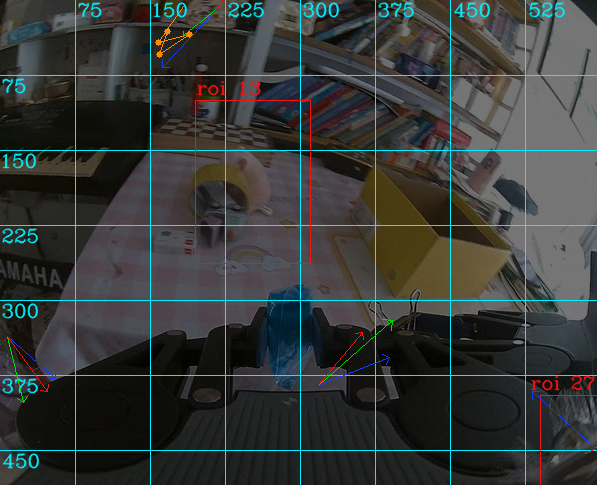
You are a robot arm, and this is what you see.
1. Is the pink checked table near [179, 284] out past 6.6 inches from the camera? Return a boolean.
True
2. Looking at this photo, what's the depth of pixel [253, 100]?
Approximately 26 inches
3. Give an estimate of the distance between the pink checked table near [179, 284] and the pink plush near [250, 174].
Approximately 8 inches
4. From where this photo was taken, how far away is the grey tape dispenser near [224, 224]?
Approximately 14 inches
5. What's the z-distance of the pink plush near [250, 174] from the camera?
Approximately 16 inches
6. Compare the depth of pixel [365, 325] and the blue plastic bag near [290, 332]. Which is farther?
Pixel [365, 325]
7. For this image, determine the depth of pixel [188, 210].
Approximately 17 inches
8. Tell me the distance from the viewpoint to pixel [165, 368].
Approximately 3 inches
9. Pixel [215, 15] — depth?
Approximately 19 inches
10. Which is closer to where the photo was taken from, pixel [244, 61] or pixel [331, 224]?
Pixel [331, 224]
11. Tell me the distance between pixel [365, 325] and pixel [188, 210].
Approximately 12 inches
